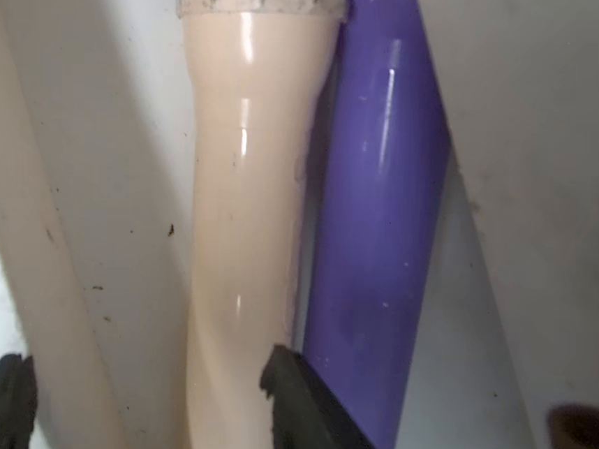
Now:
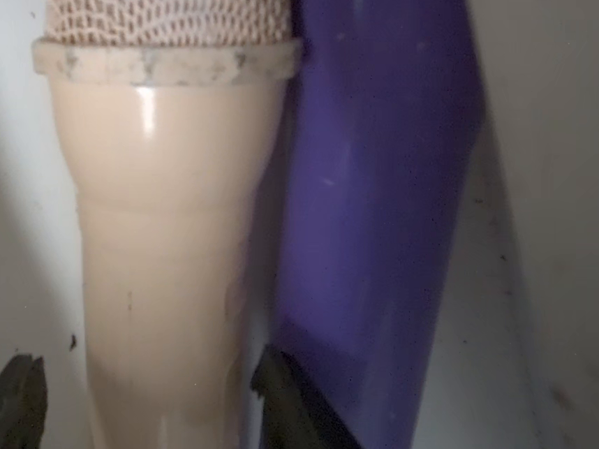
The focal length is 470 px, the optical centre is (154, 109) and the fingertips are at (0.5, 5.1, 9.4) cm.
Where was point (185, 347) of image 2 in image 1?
[269, 195]
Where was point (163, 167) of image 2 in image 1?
[263, 65]
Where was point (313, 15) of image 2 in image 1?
out of view
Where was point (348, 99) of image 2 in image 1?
[375, 41]
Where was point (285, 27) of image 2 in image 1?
out of view
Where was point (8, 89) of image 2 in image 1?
[140, 41]
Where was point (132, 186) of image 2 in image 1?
[242, 80]
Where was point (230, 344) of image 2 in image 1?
[298, 203]
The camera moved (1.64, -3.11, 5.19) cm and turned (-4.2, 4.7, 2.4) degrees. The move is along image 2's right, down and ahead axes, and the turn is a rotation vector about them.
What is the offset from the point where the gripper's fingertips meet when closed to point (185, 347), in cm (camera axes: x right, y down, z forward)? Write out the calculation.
Match in image 1: (269, 195)
Lens distortion: small
Without the rotation = (269, 195) rotated by (4.2, -4.7, -2.4) degrees = (231, 155)
Parallax in y = 155 - 347 = -192 px
Pixels from centre = 155 - 109 = 46 px
Depth = (focal length × move down - pixels from centre × move ahead) / parallax = (470 × (-3.11) - 46 × 5.19) / (-192) = (-1461.7 - 238.74) / (-192) = -1700.44 / (-192) = 8.9 cm
Right of the camera ≈ 0.6 cm
Down from the camera ≈ 4.2 cm
From the fingertips = (right, down, depth) - fingertips = (0.6, 4.2, 8.9) - (0.5, 5.1, 9.4) = (0.1, -0.9, -0.5) cm
Would the fingertips close on that exact spot? maybe
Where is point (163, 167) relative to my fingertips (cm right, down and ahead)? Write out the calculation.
Match in image 1: (263, 65)
Lens distortion: small
Without the rotation = (263, 65) rotated by (4.2, -4.7, -2.4) degrees = (221, 27)
Parallax in y = 27 - 167 = -140 px
Pixels from centre = 27 - 109 = -82 px
Depth = (focal length × move down - pixels from centre × move ahead) / parallax = (470 × (-3.11) - (-82) × 5.19) / (-140) = (-1461.7 - (-425.58)) / (-140) = -1036.12 / (-140) = 7.4 cm
Right of the camera = (x - centre x) × depth / focal length = (163 - 154) × 7.4 / 470 = 0.1 cm
Down from the camera = (y - centre y) × depth / focal length = (167 - 109) × 7.4 / 470 = 0.9 cm
From the fingertips = (right, down, depth) - fingertips = (0.1, 0.9, 7.4) - (0.5, 5.1, 9.4) = (-0.4, -4.2, -2.0) cm
Would the fingertips close on that exact spot? no
